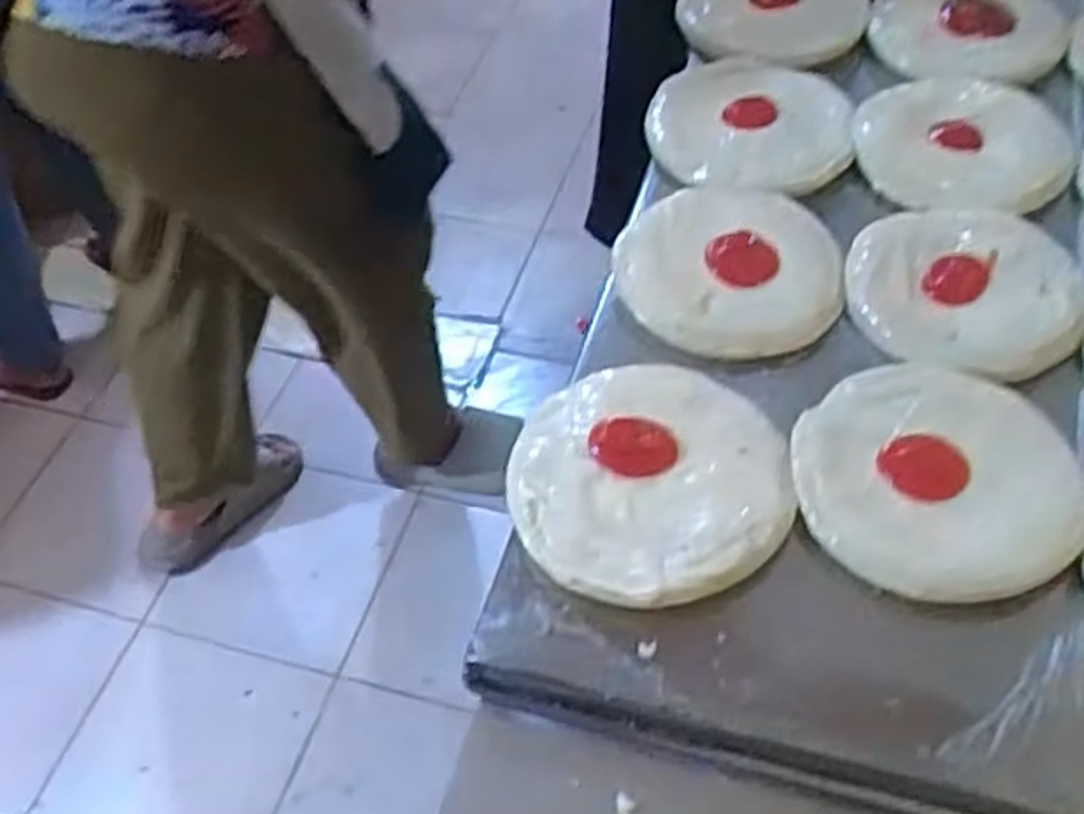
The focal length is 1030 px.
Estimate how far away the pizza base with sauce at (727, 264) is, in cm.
67.2
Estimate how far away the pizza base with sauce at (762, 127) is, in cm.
76.8
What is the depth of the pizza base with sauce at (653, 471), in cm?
56.3
